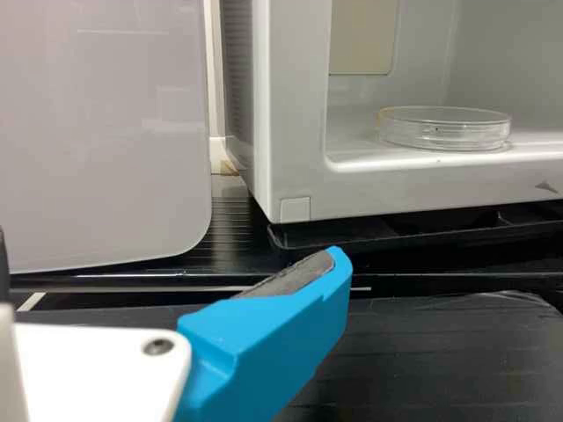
From the camera, how far is the incubator at (296, 175) in centimeters? Answer: 23.4 centimetres
Measure how far the point at (76, 168) and the incubator at (296, 175) are from each other. Measure in centimeters. Answer: 12.2 centimetres
Give the 3D distance separating the point at (531, 211) and the point at (437, 89). Measure in centimeters. Answer: 26.2 centimetres
please estimate depth for the point at (495, 171)
Measure in centimeters. Answer: 26.0 centimetres
The point at (495, 171) to the point at (289, 22), how far in centimeters? Answer: 16.3 centimetres
Next: the point at (299, 239) or the point at (361, 75), which is closer to the camera? Answer: the point at (299, 239)
